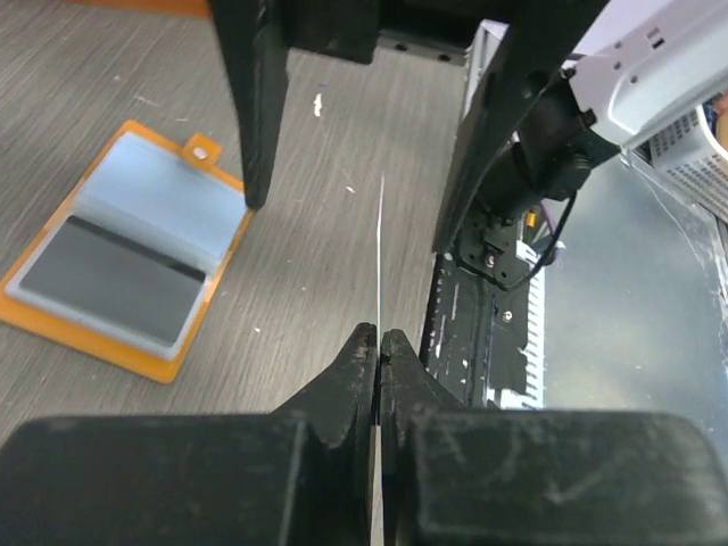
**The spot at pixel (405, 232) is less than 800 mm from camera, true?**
Yes

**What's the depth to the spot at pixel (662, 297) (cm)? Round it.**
The camera is 62 cm from the spot at pixel (662, 297).

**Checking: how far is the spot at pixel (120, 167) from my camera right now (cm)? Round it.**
32 cm from the camera.

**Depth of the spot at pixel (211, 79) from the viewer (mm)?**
The camera is 405 mm from the spot at pixel (211, 79).

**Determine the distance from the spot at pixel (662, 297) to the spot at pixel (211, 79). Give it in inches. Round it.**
They're about 23 in apart.

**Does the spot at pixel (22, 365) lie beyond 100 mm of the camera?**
Yes

